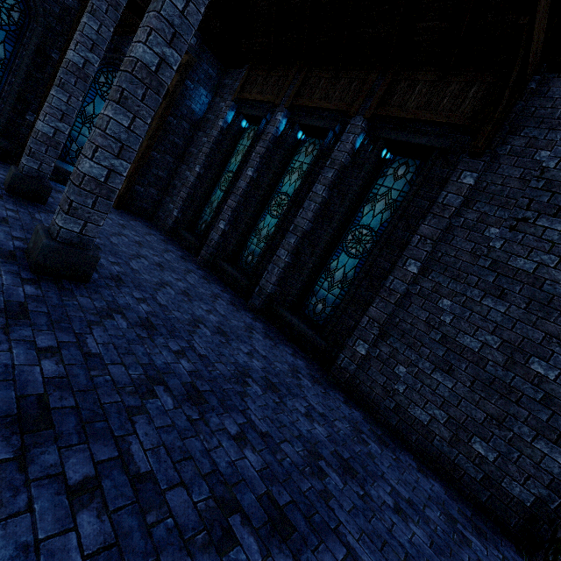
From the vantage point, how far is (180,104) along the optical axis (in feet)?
36.2

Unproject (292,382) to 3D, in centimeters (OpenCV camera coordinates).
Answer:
(21, 181, 498)

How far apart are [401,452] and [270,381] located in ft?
8.26

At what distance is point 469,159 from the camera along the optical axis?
17.8ft

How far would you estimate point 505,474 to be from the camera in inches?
167

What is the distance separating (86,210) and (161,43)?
2.45 m

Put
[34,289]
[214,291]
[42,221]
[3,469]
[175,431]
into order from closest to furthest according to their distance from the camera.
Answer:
[3,469], [175,431], [34,289], [42,221], [214,291]

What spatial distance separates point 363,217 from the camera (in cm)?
701

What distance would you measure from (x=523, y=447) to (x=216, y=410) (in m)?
4.59

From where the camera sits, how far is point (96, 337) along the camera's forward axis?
3332mm

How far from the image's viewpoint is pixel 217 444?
279 cm

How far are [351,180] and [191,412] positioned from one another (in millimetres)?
6388

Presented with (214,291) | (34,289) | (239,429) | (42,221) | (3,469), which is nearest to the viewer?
(3,469)

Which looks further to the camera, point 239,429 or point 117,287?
point 117,287

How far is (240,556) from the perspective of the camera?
1980 millimetres

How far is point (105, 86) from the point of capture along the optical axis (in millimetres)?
9625

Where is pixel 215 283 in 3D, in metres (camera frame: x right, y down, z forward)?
(-1.97, 0.09, 8.45)

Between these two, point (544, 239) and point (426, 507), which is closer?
point (426, 507)

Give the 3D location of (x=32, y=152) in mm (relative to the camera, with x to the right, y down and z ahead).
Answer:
(-5493, -2849, 6223)

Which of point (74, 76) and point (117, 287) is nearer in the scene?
point (117, 287)

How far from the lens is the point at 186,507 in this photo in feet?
6.86

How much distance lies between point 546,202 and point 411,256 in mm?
2202

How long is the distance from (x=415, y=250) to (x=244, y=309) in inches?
172
